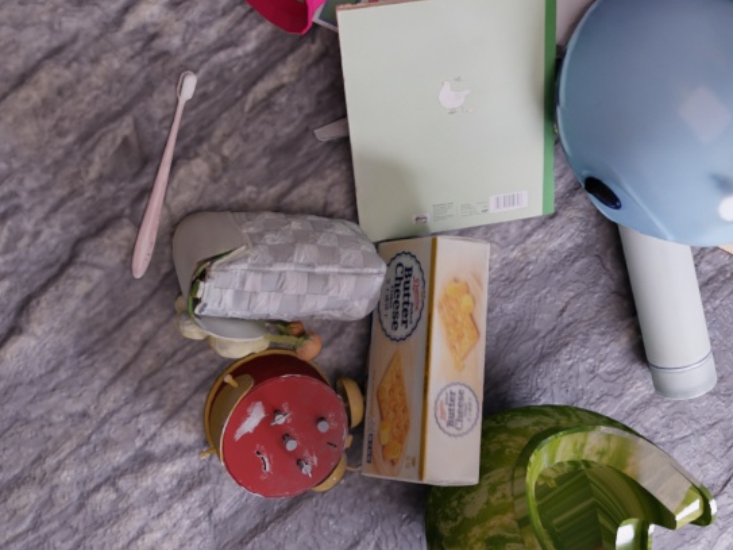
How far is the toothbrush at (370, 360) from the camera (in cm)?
114.2
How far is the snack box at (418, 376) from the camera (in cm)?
108.1
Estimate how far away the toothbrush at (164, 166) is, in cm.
104.2
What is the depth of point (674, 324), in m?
1.196
